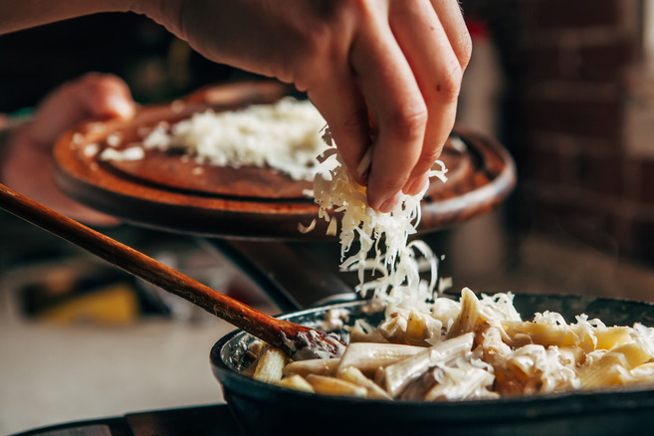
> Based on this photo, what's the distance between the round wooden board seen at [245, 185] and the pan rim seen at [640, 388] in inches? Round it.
approx. 13 inches
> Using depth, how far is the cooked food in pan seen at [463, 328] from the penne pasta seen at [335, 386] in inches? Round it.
approx. 3 inches
